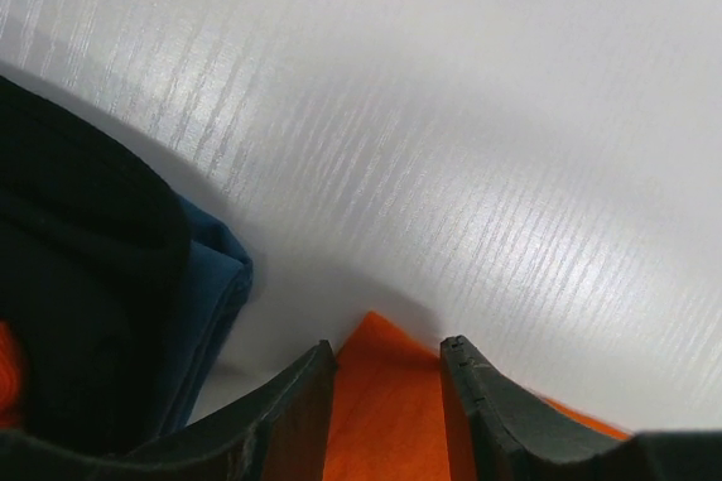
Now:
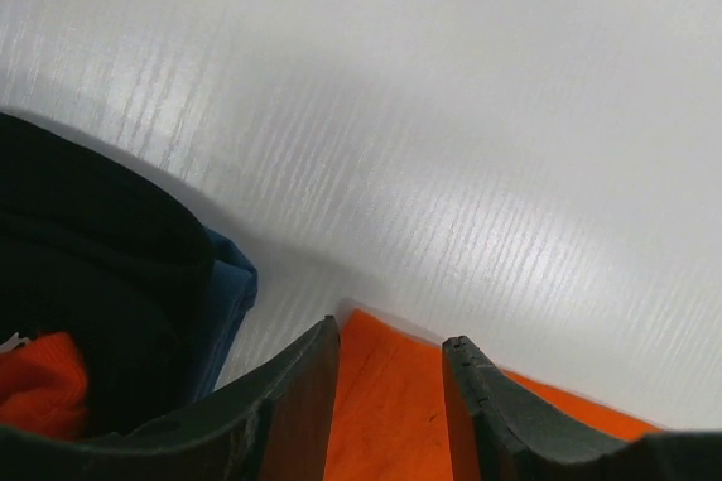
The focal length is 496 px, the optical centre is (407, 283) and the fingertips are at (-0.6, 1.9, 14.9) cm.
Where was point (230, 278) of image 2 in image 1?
[214, 267]
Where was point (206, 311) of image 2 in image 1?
[183, 306]
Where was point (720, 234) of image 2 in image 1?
out of view
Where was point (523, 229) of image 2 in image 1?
[572, 232]
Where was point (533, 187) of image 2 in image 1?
[587, 182]
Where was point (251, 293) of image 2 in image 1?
[243, 287]
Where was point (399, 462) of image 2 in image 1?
out of view
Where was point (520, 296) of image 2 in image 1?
[563, 310]
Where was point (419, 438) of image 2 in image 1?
[434, 468]
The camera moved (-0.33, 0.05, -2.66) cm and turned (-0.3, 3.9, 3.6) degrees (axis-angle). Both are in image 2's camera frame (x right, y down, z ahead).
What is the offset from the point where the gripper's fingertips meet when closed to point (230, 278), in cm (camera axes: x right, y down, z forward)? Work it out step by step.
Same point in image 1: (214, 267)
Lens distortion: small
With the camera's turn undone = (214, 267) rotated by (0.3, -3.9, -3.6) degrees = (173, 277)
Disparity in x = 173 - 230 = -57 px
Pixels from centre = 173 - 407 = -234 px
Depth = (focal length * move right - pixels from centre * move ahead) / disparity = (496 * (-0.33) - (-234) * (-2.66)) / (-57) = (-163.68 - 622.44) / (-57) = -786.12 / (-57) = 13.8 cm
Right of the camera = (x - centre x) * depth / focal length = (230 - 407) * 13.8 / 496 = -4.9 cm
Down from the camera = (y - centre y) * depth / focal length = (278 - 283) * 13.8 / 496 = -0.1 cm
From the fingertips = (right, down, depth) - fingertips = (-4.9, -0.1, 13.8) - (-0.6, 1.9, 14.9) = (-4.3, -2.0, -1.1) cm
Would the fingertips close on that exact spot? no
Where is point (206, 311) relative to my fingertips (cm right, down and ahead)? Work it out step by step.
Same point in image 1: (183, 306)
Lens distortion: small
With the camera's turn undone = (183, 306) rotated by (0.3, -3.9, -3.6) degrees = (143, 320)
Disparity in x = 143 - 206 = -63 px
Pixels from centre = 143 - 407 = -264 px
Depth = (focal length * move right - pixels from centre * move ahead) / disparity = (496 * (-0.33) - (-264) * (-2.66)) / (-63) = (-163.68 - 702.24) / (-63) = -865.92 / (-63) = 13.7 cm
Right of the camera = (x - centre x) * depth / focal length = (206 - 407) * 13.7 / 496 = -5.6 cm
Down from the camera = (y - centre y) * depth / focal length = (311 - 283) * 13.7 / 496 = 0.8 cm
From the fingertips = (right, down, depth) - fingertips = (-5.6, 0.8, 13.7) - (-0.6, 1.9, 14.9) = (-5.0, -1.1, -1.2) cm
Would the fingertips close on that exact spot? maybe
